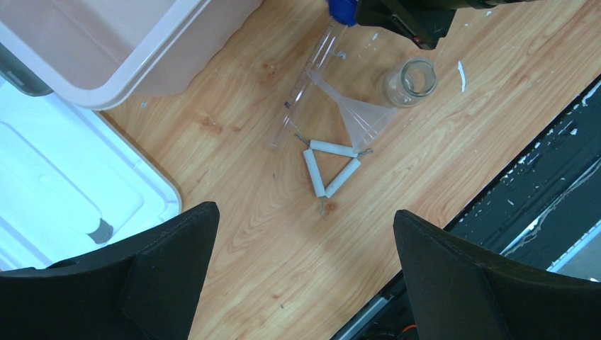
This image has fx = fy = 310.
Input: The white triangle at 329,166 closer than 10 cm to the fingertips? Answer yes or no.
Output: No.
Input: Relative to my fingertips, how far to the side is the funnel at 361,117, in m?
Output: Right 0.057 m.
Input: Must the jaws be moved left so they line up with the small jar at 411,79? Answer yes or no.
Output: No.
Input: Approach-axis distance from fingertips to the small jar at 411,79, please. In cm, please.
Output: 15.3 cm.
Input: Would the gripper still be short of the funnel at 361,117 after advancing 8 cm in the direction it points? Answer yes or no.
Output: Yes.
